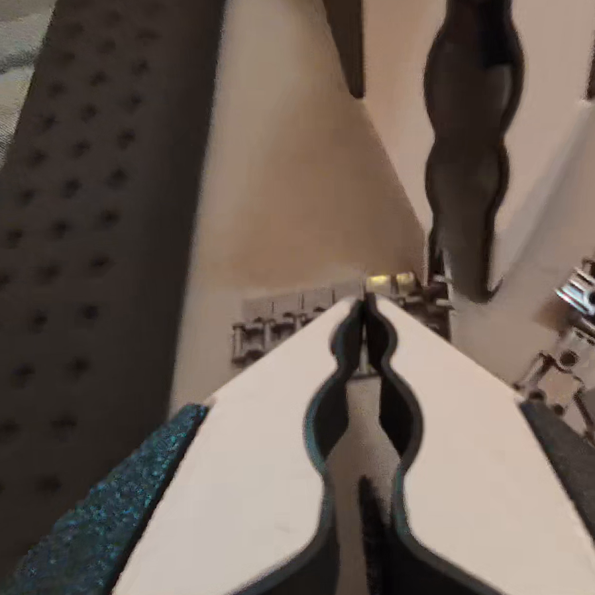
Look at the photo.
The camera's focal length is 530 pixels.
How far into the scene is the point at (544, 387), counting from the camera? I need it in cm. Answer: The camera is 15.5 cm from the point at (544, 387).
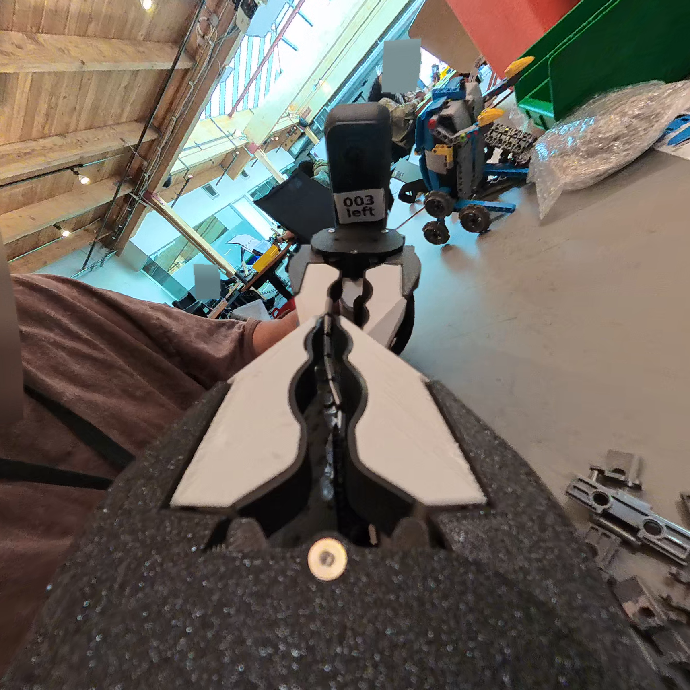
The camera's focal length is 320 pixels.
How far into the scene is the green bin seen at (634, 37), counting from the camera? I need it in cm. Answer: The camera is 32.8 cm from the green bin seen at (634, 37).
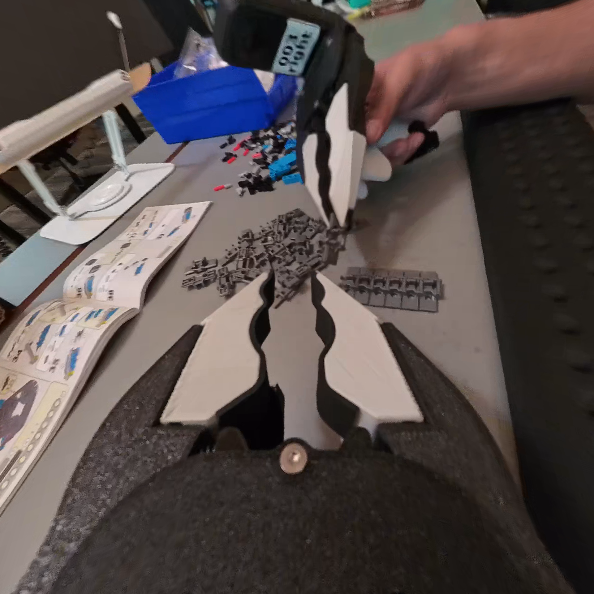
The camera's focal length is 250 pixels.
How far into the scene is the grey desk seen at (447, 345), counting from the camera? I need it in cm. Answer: The camera is 17.1 cm from the grey desk seen at (447, 345).
